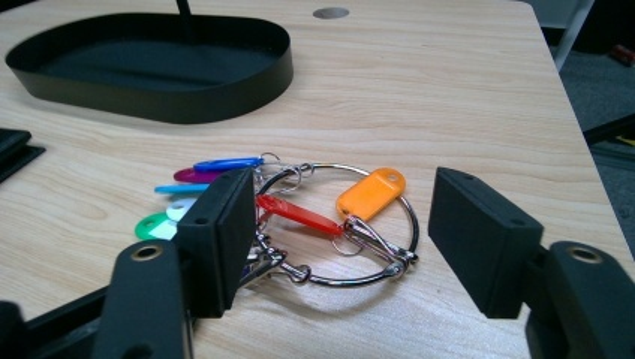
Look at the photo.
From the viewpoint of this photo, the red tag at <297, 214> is 16.0 centimeters away.
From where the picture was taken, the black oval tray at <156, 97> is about 24.9 centimeters away.
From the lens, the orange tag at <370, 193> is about 18.4 centimeters away.
